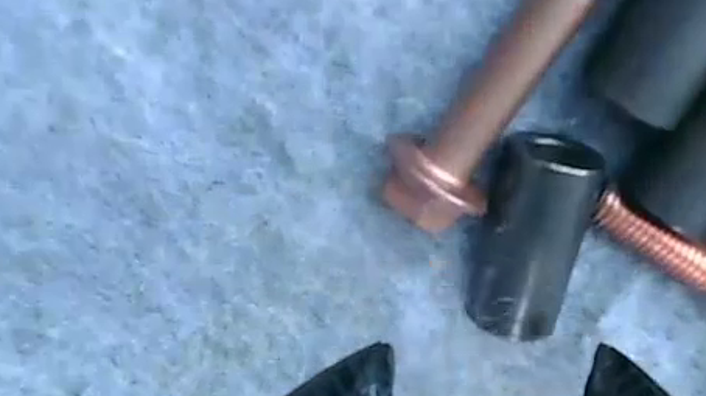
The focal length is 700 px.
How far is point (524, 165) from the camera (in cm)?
11.6
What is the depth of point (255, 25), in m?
0.12
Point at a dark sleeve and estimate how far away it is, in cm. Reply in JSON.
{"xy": [535, 236], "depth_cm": 12.0}
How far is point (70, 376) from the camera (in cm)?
15.4
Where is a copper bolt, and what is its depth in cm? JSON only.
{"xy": [546, 42], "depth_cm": 11.2}
